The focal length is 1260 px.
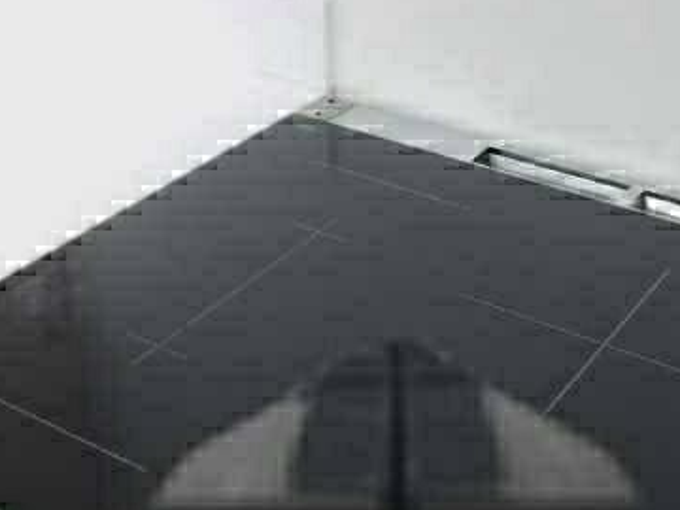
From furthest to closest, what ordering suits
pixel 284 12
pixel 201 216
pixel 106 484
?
pixel 284 12 > pixel 201 216 > pixel 106 484

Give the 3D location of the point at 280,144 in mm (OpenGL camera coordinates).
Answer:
(-49, 92, -1060)

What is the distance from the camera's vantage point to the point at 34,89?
3.779ft

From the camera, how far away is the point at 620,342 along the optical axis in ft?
2.682

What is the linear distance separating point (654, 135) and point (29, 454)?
540 millimetres

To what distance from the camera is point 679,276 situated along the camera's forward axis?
0.889m

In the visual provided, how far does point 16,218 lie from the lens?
95.1 cm

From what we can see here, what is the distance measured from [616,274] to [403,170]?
0.701 feet

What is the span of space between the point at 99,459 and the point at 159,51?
22.73 inches

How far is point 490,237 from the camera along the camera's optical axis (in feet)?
3.064

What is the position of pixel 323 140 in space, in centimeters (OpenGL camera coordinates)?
(-1.3, 9.6, -106.8)

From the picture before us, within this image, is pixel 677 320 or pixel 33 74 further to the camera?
pixel 33 74

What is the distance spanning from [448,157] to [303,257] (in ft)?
0.650

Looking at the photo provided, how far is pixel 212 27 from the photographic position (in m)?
1.164

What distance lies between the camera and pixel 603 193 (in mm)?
997

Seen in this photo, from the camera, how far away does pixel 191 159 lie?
1036 mm

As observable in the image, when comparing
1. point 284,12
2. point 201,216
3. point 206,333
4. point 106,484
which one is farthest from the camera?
point 284,12

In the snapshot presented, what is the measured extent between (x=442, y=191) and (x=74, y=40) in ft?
1.513

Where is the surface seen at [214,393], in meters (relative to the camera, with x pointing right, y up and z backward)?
(-0.077, -0.085, -0.774)

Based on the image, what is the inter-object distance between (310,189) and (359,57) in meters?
0.163

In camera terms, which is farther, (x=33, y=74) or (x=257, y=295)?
(x=33, y=74)

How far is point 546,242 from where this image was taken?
92.7 cm

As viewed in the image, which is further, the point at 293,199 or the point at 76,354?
the point at 293,199
